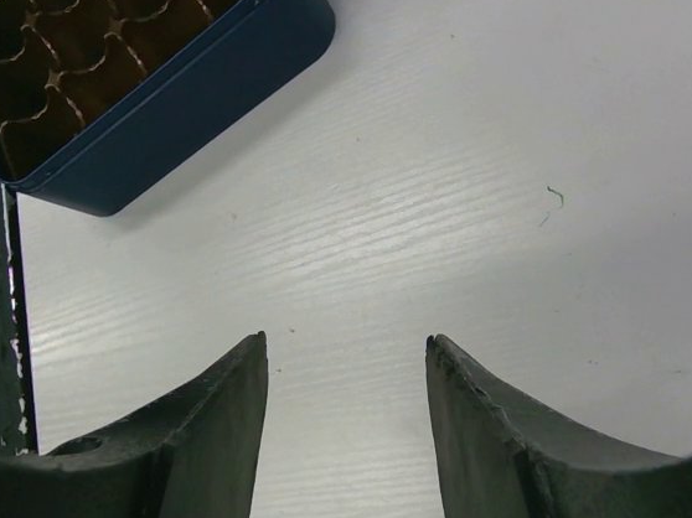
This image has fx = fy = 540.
Q: I want a half-size crop that excludes the part of the dark blue gridded box seen at (114,72). Which half do I discard, right or left?
A: left
Q: If this photo were printed on thin paper, held up to a light and viewed from the back, on which side would the dark blue gridded box seen at (114,72) be: left or right?
A: right
